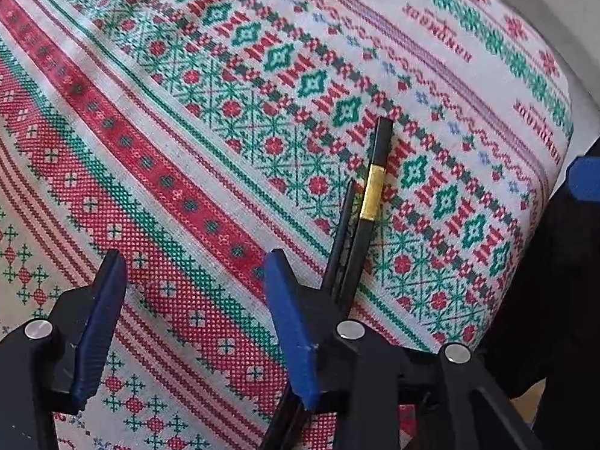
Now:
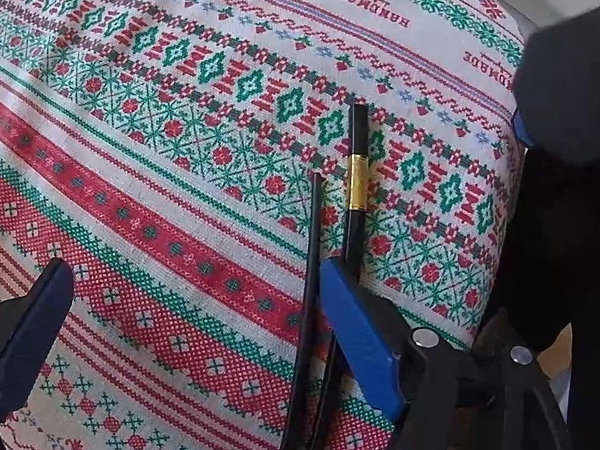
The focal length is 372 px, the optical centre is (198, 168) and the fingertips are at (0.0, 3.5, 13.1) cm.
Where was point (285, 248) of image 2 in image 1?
[315, 248]
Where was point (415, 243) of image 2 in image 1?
[432, 270]
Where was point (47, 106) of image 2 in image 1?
[107, 59]
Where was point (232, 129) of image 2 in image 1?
[288, 123]
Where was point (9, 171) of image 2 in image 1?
[56, 117]
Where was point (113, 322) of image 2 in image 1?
[136, 286]
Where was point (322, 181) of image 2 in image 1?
[358, 190]
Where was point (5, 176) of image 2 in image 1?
[51, 121]
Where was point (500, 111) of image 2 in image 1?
[535, 165]
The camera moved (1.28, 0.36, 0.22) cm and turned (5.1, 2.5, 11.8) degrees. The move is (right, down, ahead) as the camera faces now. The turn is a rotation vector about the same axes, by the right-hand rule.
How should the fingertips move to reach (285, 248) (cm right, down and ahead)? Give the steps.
Match in image 1: (315, 248)
Lens distortion: too large to triangulate
Depth ≈ 12.3 cm
Right of the camera = (x - centre x) * depth / focal length = (285 - 198) * 12.3 / 372 = 2.9 cm
Down from the camera = (y - centre y) * depth / focal length = (248 - 168) * 12.3 / 372 = 2.6 cm
From the fingertips = (right, down, depth) - fingertips = (2.9, 2.6, 12.3) - (0.0, 3.5, 13.1) = (2.9, -0.9, -0.8) cm
Would closing now pinch that exact spot? maybe
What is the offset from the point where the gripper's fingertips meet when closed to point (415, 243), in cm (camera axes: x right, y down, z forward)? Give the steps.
Match in image 1: (432, 270)
Lens distortion: too large to triangulate
Depth ≈ 11.5 cm
Right of the camera ≈ 7.8 cm
Down from the camera ≈ 2.7 cm
From the fingertips = (right, down, depth) - fingertips = (7.8, 2.7, 11.5) - (0.0, 3.5, 13.1) = (7.8, -0.8, -1.6) cm
Would closing now pinch that exact spot? no
